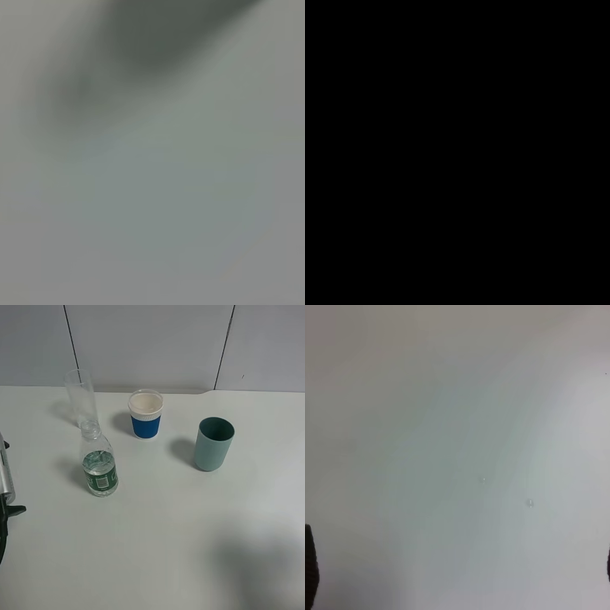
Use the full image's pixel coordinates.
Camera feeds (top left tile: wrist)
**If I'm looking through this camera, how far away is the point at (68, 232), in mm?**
roughly 268 millimetres

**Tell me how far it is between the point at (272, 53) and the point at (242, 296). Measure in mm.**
roughly 99 millimetres

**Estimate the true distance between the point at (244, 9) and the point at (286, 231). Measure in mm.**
roughly 94 millimetres

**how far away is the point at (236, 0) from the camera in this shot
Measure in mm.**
roughly 240 millimetres

